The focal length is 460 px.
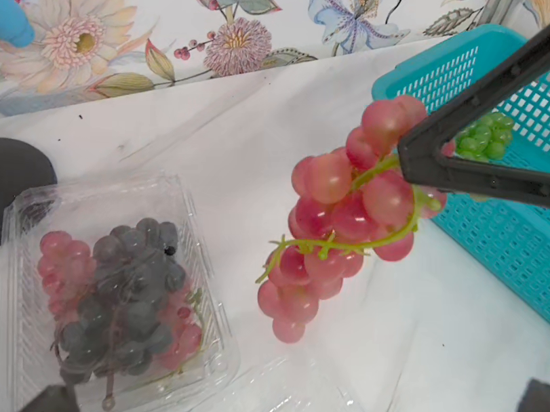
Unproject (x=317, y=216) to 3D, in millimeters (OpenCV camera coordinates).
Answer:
(18, 3, 190)

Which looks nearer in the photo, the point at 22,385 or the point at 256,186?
the point at 22,385

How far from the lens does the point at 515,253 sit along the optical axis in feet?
1.27

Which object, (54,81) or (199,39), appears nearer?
(54,81)

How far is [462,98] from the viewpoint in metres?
0.14

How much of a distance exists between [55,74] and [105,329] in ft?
0.96

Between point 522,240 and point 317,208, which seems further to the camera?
point 522,240

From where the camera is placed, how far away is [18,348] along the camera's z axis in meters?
0.34

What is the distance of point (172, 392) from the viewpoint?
0.34 meters

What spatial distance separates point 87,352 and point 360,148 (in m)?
0.21

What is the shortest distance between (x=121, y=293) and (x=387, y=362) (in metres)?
0.21

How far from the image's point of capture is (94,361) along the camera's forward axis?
0.29 meters

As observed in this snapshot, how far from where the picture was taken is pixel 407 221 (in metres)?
0.17

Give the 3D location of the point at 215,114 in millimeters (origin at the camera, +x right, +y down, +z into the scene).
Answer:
(-67, -100, 523)

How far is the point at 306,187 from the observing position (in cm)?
18.0

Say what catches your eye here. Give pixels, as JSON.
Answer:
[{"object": "shut clamshell", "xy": [108, 191]}]

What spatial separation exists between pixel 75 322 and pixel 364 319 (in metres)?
0.22

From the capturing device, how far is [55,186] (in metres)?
0.42
